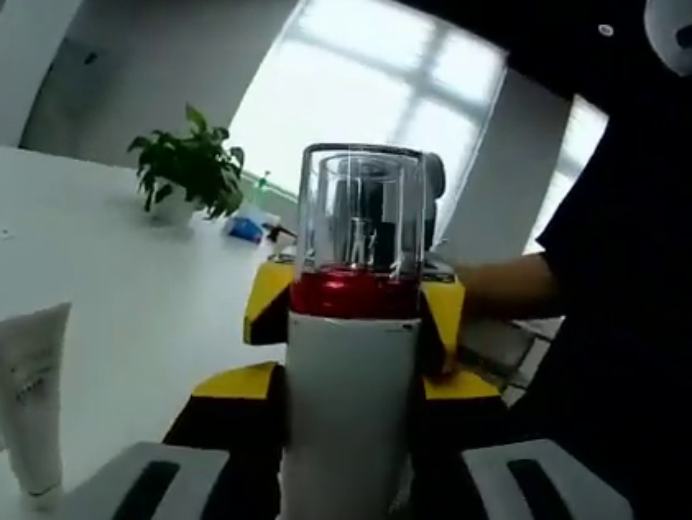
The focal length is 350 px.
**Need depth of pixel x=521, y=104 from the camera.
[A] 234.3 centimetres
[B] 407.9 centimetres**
A

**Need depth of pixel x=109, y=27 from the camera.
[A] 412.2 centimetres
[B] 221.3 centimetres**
B

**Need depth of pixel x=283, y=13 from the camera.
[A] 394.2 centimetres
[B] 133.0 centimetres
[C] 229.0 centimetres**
C

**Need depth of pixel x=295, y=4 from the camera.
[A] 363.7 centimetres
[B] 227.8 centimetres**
B

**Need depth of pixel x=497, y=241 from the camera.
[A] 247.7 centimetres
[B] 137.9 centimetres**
A

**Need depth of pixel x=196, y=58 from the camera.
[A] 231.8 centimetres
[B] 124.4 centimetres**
A

